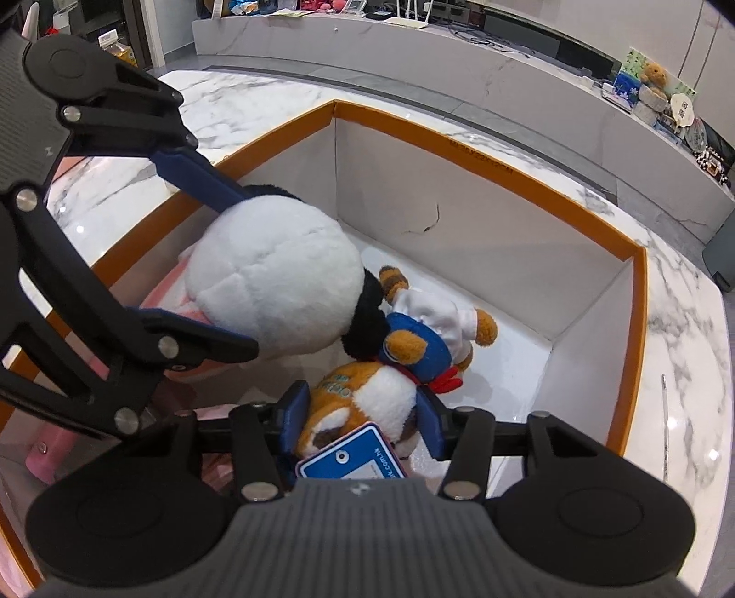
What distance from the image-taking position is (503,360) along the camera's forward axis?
208mm

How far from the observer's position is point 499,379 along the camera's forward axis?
202 millimetres

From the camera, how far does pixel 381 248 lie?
0.261 meters

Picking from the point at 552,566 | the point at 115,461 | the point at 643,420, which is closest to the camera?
the point at 552,566

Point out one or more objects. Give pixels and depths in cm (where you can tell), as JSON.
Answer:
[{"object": "blue tag", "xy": [354, 456]}, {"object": "white plush", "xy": [276, 285]}, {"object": "orange plush", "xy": [368, 396], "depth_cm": 11.4}]

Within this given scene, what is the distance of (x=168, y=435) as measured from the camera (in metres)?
0.075

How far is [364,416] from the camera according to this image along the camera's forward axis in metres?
0.111

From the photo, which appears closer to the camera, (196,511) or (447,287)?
(196,511)

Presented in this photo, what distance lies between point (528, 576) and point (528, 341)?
196 mm

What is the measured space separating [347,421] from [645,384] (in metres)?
0.204

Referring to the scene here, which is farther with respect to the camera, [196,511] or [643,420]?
[643,420]

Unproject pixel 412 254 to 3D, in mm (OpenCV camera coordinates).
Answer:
(32, -45, 251)

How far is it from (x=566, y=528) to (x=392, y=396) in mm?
76

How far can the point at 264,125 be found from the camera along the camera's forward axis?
37.0cm

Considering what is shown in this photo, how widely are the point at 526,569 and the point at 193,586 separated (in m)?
0.049

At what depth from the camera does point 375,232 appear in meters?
0.261

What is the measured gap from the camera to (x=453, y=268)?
23.5 cm

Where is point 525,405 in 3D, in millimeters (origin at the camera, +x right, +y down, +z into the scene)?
(96, 55, 191)
